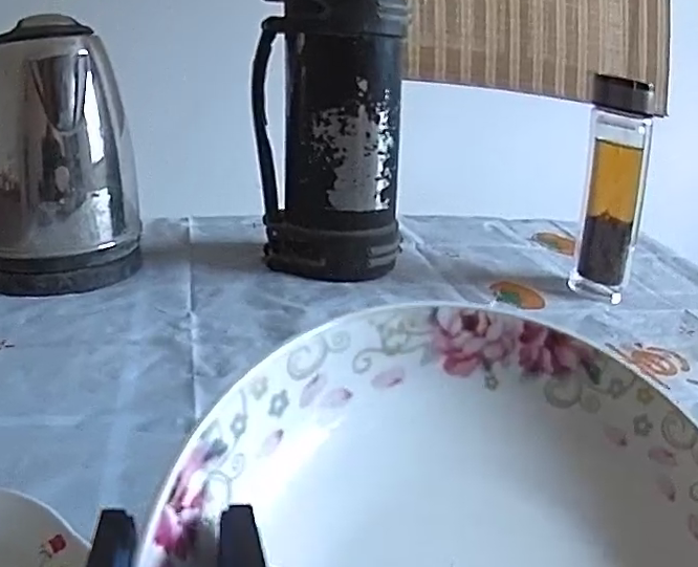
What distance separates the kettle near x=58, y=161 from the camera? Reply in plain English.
That's 500 millimeters.
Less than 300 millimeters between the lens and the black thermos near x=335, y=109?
no
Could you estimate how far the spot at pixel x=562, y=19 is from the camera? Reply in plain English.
1889 millimeters from the camera.
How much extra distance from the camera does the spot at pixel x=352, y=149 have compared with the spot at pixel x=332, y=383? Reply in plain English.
395 millimeters farther.
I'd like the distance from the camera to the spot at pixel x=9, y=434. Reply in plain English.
It's 319 millimeters away.
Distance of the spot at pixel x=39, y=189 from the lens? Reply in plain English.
Roughly 500 millimeters from the viewpoint.
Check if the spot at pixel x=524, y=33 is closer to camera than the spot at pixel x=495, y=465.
no
